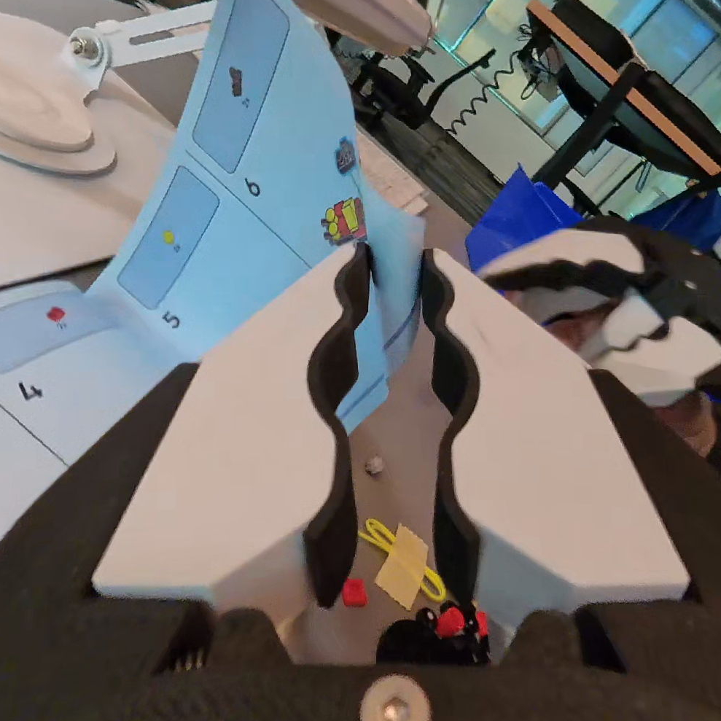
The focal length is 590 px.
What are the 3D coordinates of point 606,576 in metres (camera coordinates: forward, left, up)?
(0.066, -0.028, -0.024)

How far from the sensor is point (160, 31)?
11.82 inches

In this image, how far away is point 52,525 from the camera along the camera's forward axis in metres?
0.07

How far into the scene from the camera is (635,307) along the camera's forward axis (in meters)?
0.27

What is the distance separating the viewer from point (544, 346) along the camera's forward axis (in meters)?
0.10

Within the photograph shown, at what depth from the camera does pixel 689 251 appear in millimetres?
277

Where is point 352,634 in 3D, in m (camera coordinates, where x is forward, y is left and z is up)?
(0.188, 0.001, -0.083)

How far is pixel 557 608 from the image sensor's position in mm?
65

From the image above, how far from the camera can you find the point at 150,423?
3.46 inches

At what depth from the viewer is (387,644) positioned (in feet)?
0.62

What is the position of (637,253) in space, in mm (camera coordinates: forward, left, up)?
(260, -130, 51)

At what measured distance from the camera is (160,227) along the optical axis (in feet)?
0.60
